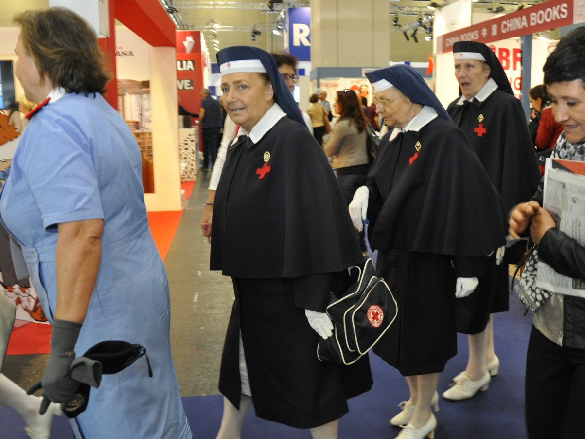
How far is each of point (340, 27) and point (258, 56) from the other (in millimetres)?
10496

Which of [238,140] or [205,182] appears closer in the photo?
[238,140]

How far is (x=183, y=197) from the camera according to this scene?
10314mm

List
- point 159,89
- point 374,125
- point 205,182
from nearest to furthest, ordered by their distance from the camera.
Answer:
point 159,89
point 374,125
point 205,182

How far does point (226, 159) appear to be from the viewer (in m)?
2.56

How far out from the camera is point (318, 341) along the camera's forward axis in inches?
91.7

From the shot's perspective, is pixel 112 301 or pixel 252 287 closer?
pixel 112 301

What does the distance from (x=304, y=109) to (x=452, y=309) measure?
492 inches

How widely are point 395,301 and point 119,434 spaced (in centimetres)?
110

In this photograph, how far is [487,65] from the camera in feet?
11.2

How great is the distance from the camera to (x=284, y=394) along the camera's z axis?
238cm

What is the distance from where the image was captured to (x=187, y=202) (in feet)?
36.1

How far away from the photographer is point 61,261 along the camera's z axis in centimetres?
167

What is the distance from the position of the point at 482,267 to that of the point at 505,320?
224 centimetres

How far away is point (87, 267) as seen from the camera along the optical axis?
1.69 m

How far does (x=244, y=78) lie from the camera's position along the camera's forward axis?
2.36 m

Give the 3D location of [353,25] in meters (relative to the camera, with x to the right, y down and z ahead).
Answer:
(1.21, -3.86, 12.29)

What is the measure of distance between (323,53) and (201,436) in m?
10.4

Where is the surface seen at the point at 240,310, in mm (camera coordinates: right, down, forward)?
(-201, 355, 2460)

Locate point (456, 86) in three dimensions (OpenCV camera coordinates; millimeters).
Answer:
(3182, -2576, 11855)

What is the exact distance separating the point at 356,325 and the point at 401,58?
91.1 ft

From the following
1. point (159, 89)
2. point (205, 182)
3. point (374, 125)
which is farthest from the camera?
point (205, 182)
